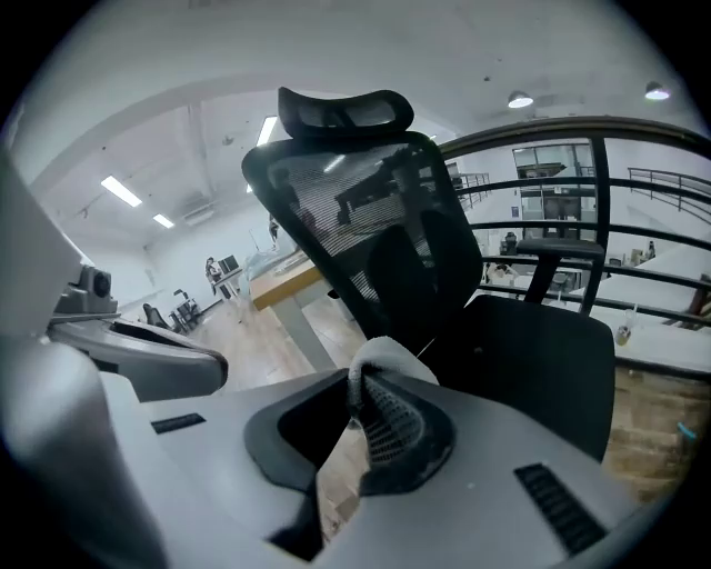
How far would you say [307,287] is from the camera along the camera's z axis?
1.097ft

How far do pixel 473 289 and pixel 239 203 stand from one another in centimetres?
592.4

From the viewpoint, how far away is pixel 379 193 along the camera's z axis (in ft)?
1.03

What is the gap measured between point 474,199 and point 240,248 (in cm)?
674.3

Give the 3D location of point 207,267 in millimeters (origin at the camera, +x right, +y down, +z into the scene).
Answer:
(-4135, -576, 3748)

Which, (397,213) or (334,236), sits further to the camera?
(397,213)

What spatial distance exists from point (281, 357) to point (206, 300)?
4.39 metres

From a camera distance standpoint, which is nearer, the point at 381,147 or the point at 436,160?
the point at 381,147

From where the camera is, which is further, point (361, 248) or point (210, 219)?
point (210, 219)

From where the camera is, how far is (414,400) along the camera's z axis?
0.07m

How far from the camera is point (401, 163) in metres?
0.35

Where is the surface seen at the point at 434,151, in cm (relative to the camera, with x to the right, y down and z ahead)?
(23.6, -41.1, 39.7)

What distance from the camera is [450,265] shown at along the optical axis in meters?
0.38

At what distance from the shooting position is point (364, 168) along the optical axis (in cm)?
30.8

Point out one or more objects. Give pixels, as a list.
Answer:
- dark railing (622, 182)
- cloth (390, 358)

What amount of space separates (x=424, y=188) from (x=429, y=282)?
239 millimetres

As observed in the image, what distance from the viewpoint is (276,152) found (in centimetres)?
23.6

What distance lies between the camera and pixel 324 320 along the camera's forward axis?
5.321ft
